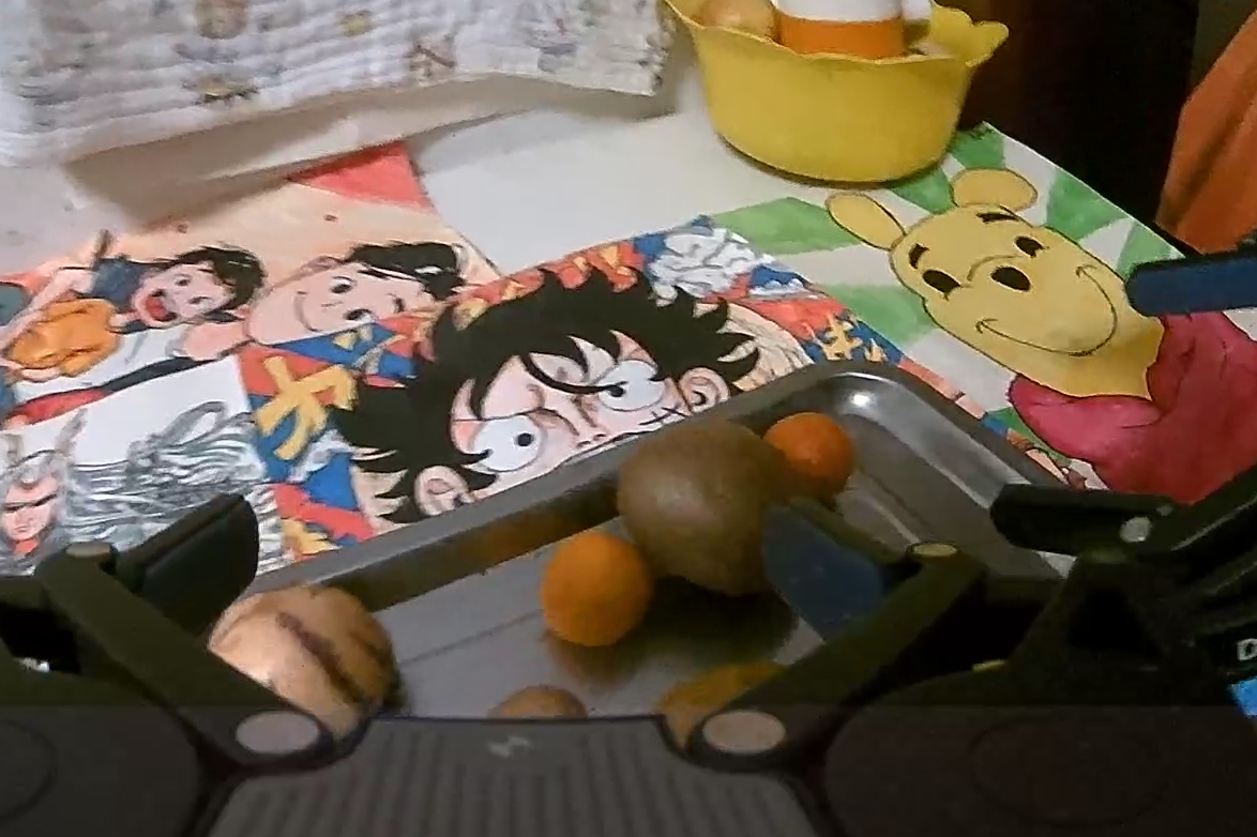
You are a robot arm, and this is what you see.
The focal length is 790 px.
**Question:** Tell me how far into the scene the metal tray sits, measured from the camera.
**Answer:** 254 mm.

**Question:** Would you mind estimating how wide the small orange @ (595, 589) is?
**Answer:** 33 mm.

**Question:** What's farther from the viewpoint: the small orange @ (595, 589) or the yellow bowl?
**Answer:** The yellow bowl.

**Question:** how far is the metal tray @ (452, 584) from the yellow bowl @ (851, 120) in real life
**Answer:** 332 mm.

